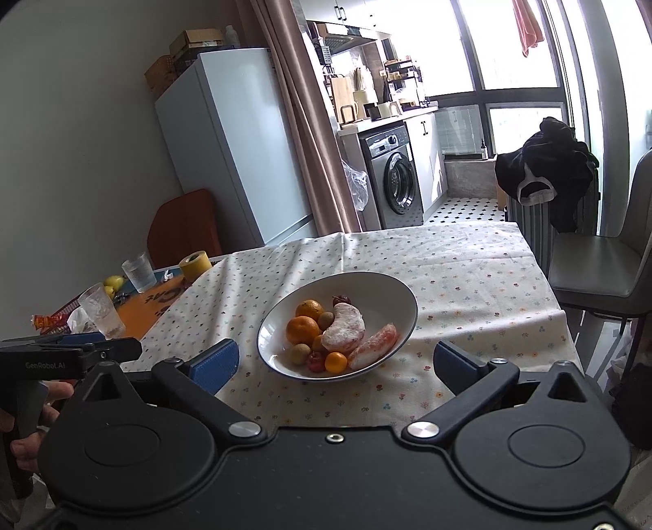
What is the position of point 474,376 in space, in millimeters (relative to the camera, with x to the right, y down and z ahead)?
(48, 37, 92)

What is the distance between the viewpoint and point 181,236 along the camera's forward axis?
50.30 inches

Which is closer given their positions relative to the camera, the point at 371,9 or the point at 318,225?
the point at 318,225

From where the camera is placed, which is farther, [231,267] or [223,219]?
[223,219]

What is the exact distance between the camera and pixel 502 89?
2023mm

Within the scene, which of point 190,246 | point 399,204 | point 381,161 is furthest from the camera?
point 399,204

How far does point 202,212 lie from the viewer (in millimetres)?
1244

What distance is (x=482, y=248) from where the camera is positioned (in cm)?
48.9

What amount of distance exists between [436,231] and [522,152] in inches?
31.66

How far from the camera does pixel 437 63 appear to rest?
2283mm

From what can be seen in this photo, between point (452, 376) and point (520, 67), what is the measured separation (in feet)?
9.481

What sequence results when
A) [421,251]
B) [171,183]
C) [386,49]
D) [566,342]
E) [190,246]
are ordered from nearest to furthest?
[566,342] < [421,251] < [190,246] < [171,183] < [386,49]

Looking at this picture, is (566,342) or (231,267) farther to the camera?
(231,267)

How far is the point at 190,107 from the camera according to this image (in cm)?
106.3

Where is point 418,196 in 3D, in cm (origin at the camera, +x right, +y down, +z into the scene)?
(65.9, -56.8, 227.6)

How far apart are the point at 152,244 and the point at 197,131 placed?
1.978 feet

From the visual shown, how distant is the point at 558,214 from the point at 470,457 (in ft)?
4.290

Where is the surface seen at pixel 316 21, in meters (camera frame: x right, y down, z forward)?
(-0.114, -1.551, 1.441)

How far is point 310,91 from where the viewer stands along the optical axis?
4.194ft

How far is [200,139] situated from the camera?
3.734 ft

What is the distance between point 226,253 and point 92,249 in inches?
27.13

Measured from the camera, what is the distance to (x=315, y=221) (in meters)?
1.486

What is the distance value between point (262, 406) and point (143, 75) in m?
1.690
